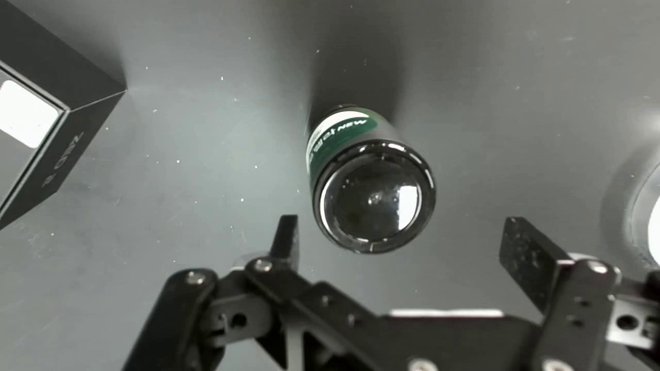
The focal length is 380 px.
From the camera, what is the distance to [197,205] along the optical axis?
307mm

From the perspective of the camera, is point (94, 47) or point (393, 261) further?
point (393, 261)

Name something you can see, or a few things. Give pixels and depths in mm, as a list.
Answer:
- table [180, 232]: 315 mm
- black box [56, 82]: 208 mm
- bottle [369, 181]: 177 mm

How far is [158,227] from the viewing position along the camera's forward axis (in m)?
0.311

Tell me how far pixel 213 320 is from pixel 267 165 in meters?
0.203

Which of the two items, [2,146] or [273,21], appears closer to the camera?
[2,146]

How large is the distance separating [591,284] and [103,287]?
0.355 metres

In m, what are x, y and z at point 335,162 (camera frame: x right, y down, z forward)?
(0.002, -0.012, 0.179)

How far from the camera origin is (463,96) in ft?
0.958

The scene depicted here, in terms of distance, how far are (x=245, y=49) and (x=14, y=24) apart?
0.134m

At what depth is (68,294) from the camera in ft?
1.074

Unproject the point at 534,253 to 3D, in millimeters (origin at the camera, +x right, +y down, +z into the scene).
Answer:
(72, 24, 134)

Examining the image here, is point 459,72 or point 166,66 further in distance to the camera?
point 459,72

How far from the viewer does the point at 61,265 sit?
316mm

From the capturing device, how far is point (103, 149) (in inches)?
11.09

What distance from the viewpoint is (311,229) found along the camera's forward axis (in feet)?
1.066

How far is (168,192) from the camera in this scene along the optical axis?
300 mm

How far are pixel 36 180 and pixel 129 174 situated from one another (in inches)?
2.66
